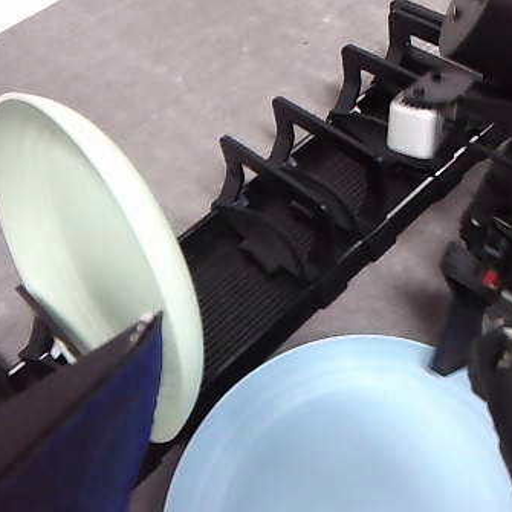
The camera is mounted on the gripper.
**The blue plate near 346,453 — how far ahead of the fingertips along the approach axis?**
Looks like 21 centimeters.

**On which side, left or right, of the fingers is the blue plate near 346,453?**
Hmm, right.

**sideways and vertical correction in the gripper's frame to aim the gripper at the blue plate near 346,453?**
It's 1 centimeter to the right and 21 centimeters down.

